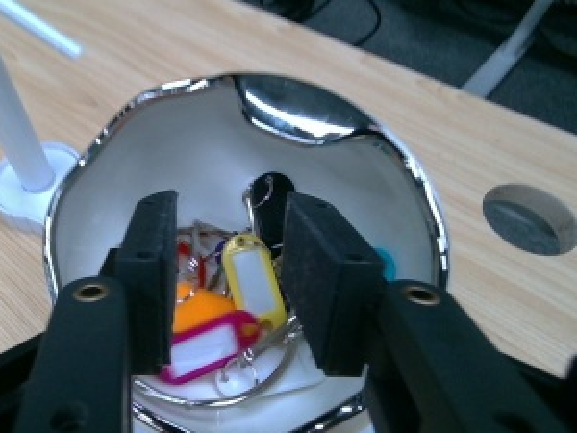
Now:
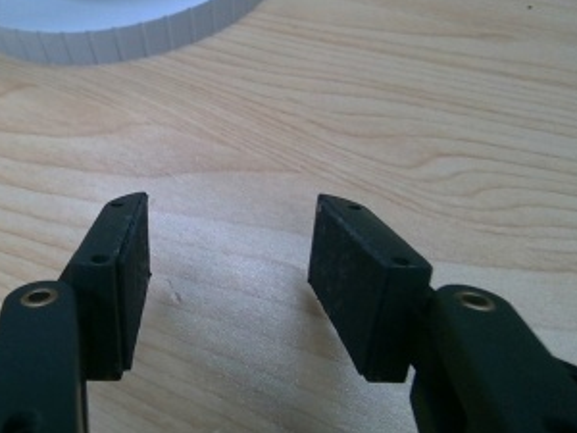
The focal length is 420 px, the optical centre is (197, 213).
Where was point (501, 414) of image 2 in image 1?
on the gripper
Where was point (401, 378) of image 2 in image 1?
on the gripper
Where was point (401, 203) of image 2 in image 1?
out of view
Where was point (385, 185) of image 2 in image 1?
out of view
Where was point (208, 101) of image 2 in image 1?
out of view
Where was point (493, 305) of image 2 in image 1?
on the gripper
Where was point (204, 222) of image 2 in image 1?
out of view
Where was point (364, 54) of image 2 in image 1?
out of view
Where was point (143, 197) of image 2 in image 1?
on the gripper
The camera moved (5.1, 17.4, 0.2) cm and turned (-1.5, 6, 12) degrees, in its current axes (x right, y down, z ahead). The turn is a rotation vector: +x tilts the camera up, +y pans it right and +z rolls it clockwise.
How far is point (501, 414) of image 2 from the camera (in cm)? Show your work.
Match in image 1: it moves with the camera, so can't triangulate
Depth ~ 4.7 cm
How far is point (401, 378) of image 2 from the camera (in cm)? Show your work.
Match in image 1: it moves with the camera, so can't triangulate
Depth ~ 7.6 cm
